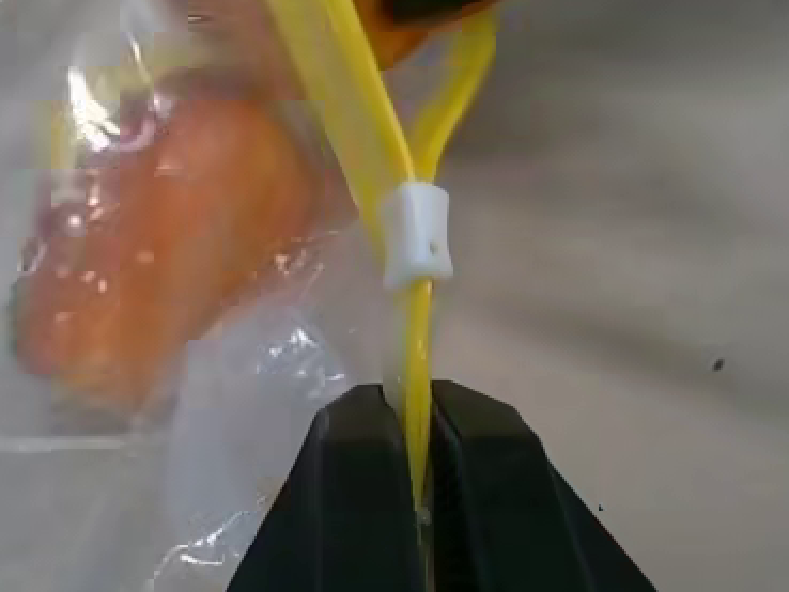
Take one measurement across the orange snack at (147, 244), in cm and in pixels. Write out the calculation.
True size ≈ 7.2 cm
Endpoints: (33, 369), (270, 111)
Apparent size = sqrt((270 - 33)^2 + (369 - 111)^2) = 350 px
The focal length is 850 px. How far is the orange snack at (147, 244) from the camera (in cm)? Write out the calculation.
Depth = focal length * true size / apparent size = 850 * 7.2 / 350 = 17.5 cm
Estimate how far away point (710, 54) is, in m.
0.153
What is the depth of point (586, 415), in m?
0.132
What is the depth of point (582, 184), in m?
0.152
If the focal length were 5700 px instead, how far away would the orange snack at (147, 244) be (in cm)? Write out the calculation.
Depth = focal length * true size / apparent size = 5700 * 7.2 / 350 = 117.3 cm
